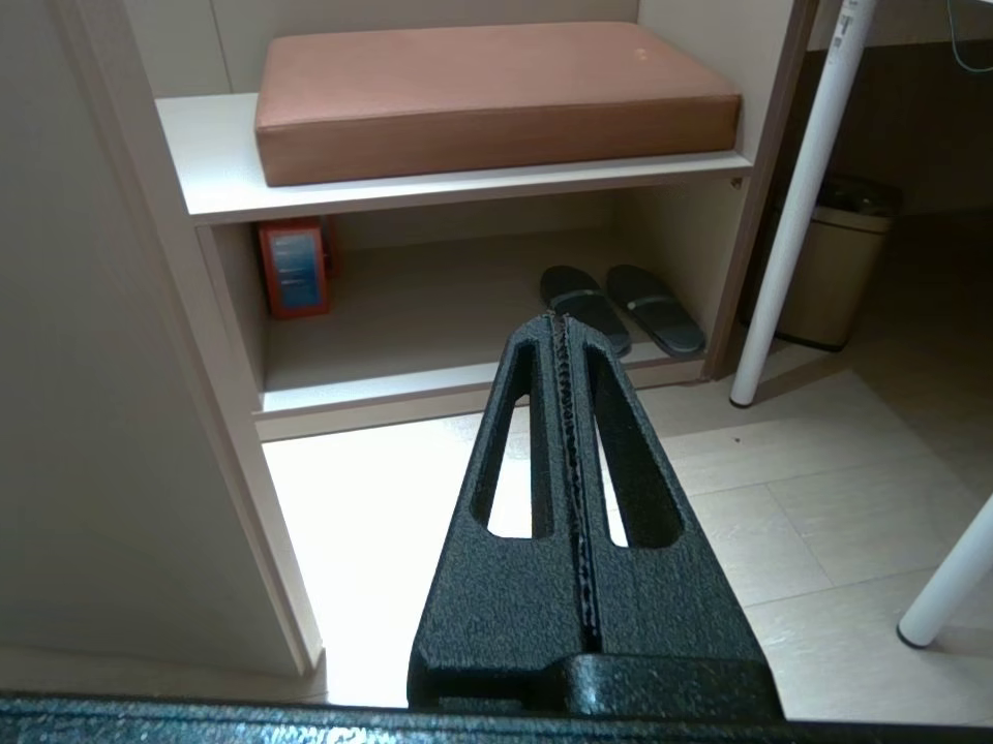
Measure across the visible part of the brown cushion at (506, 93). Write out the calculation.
True span ≈ 69.1 cm
Opposite edges: (256, 113), (721, 77)
Span in the image = sqrt((721 - 256)^2 + (113 - 77)^2) = 466 px
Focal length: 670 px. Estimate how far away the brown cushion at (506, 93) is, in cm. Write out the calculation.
Distance from the camera = focal length * true span / span in the image = 670 * 69.1 / 466 = 99.3 cm
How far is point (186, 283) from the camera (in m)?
0.484
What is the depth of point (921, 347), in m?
1.342
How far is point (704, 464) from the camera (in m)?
1.113
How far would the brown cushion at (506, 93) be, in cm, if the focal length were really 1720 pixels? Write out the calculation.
Distance from the camera = focal length * true span / span in the image = 1720 * 69.1 / 466 = 255.0 cm
